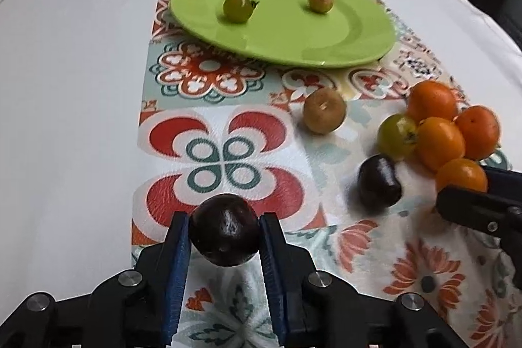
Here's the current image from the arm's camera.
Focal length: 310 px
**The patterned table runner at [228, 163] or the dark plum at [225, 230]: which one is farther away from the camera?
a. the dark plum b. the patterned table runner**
b.

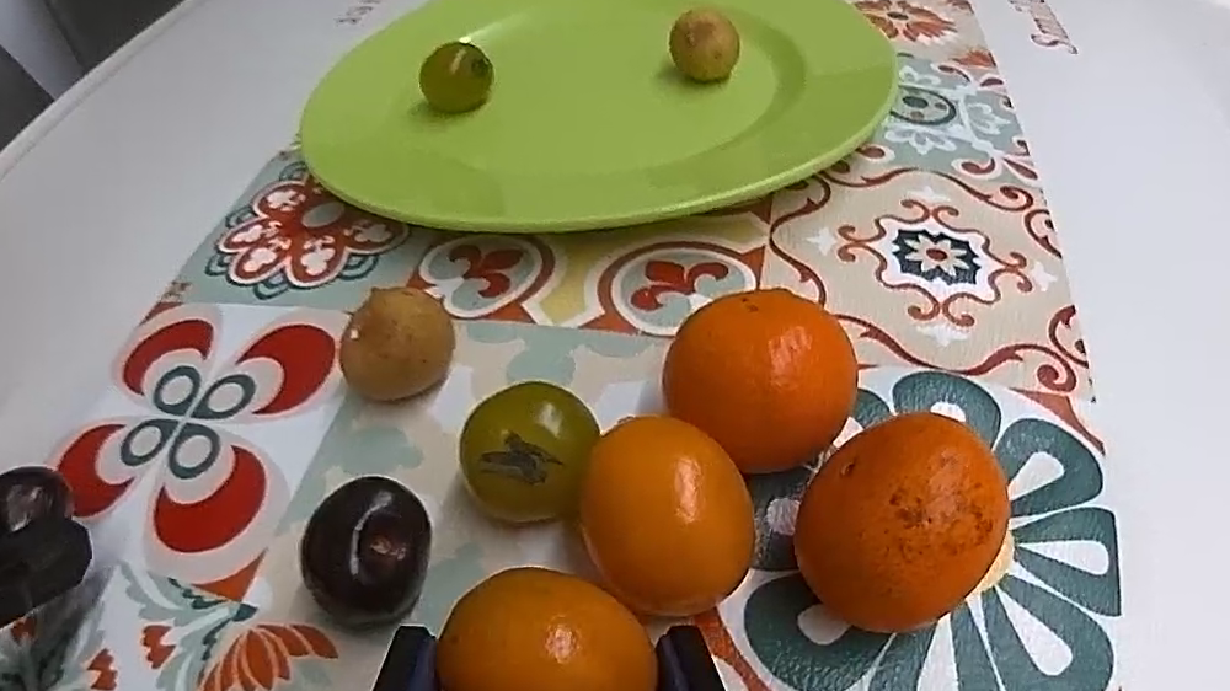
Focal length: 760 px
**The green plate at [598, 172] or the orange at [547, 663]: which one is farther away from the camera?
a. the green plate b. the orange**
a.

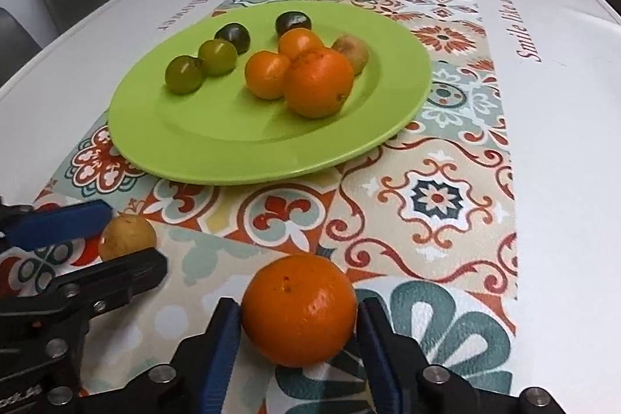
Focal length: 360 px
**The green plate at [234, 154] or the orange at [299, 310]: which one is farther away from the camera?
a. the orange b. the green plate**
b.

